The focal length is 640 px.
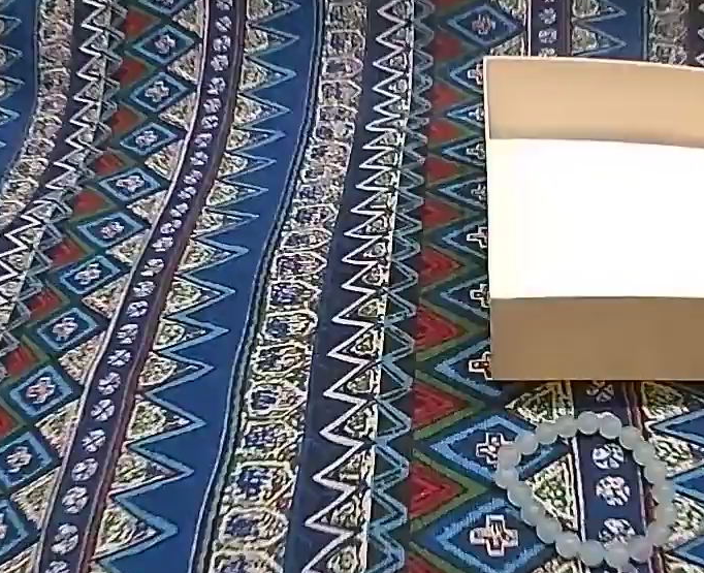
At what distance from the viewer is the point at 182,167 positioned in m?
0.38

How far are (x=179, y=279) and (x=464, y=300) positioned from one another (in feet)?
0.46

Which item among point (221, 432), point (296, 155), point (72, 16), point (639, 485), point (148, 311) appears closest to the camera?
point (639, 485)

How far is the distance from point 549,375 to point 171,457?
150 mm

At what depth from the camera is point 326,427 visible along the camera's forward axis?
0.24m

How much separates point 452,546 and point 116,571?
0.12 m

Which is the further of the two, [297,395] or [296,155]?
[296,155]

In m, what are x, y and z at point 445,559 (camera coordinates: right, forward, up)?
(0.029, 0.191, -0.088)

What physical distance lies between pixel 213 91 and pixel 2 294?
179 mm

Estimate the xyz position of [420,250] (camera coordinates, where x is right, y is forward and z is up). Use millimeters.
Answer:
(31, 293, 17)

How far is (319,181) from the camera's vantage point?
34.5 centimetres

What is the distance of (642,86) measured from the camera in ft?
1.01

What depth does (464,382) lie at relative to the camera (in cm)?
24.0

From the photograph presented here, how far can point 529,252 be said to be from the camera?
0.924 feet

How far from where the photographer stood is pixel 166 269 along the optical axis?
317 mm

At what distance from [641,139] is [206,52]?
27.8cm

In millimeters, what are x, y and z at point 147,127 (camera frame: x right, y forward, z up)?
(-136, 397, 108)

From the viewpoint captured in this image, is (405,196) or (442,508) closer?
(442,508)

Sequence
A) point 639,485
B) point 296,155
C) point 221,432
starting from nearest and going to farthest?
point 639,485 → point 221,432 → point 296,155

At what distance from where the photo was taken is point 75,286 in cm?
32.4

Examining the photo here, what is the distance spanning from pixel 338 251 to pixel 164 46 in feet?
0.72

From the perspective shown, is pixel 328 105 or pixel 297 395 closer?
pixel 297 395

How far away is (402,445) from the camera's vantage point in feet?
0.74
